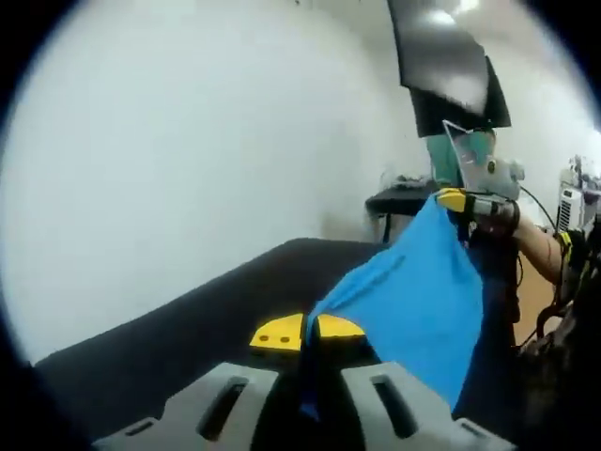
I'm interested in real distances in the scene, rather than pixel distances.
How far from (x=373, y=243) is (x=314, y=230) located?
34.9 cm

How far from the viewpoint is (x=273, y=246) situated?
717mm

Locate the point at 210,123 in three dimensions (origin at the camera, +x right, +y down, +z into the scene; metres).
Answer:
(-0.279, -0.304, 0.488)

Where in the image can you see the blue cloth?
[418,291]

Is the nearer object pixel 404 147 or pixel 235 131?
pixel 235 131

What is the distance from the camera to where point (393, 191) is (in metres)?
1.403

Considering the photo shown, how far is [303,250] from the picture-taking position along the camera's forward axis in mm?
628

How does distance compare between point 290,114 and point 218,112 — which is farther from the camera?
point 290,114

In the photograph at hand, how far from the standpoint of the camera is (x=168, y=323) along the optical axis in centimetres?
32.3

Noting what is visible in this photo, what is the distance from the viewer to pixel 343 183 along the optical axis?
1.039 meters

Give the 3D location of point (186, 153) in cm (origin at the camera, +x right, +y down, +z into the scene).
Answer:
(-32.2, -19.6, 44.6)

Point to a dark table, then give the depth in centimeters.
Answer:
(215, 319), 33.9 centimeters

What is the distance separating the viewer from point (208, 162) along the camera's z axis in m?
0.501

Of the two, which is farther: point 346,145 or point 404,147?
point 404,147

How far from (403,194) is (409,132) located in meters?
1.262

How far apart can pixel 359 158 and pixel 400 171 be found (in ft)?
2.733

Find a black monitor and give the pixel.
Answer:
[441,60]

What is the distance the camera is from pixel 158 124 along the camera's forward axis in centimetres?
36.6

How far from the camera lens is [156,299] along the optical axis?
0.395 m

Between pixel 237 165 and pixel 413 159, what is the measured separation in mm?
2127
